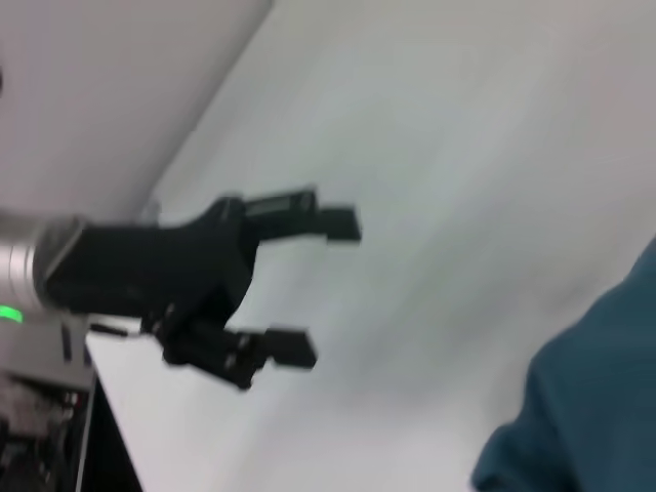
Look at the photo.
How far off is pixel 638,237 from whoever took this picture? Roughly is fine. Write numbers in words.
three hundred five millimetres
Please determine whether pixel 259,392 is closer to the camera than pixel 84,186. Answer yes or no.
yes
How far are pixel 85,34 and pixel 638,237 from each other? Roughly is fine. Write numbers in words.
five hundred twenty-two millimetres
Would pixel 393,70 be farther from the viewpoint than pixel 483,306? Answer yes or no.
yes
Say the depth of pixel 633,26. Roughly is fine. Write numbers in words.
three hundred fifty-three millimetres
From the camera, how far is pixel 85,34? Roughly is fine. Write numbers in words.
five hundred ninety-eight millimetres
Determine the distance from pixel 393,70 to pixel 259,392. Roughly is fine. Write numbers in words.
two hundred sixty-three millimetres
